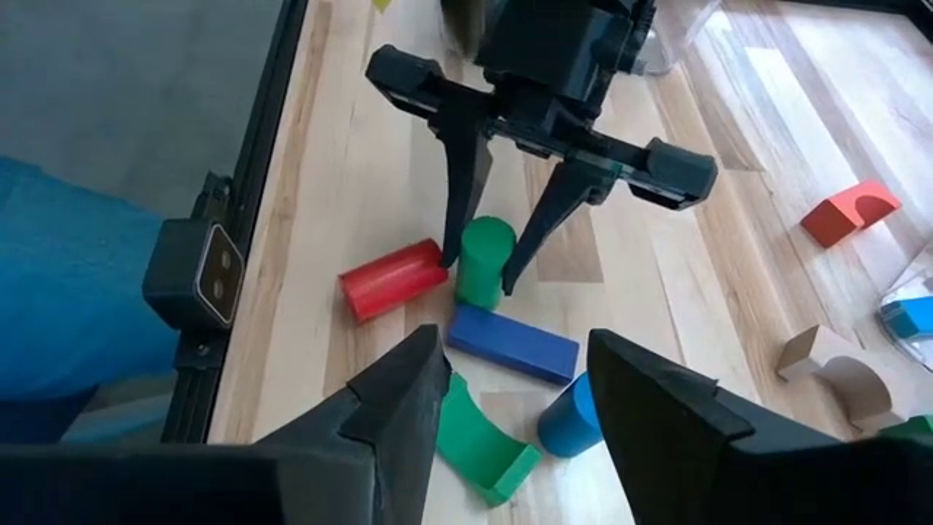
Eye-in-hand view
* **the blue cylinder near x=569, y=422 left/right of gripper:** Right
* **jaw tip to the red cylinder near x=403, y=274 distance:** 0.172 meters
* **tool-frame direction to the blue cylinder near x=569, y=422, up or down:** Down
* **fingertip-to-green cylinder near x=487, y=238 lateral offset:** Left 0.004 meters
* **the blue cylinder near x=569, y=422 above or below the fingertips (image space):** Below
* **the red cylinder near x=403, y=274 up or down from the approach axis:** Down
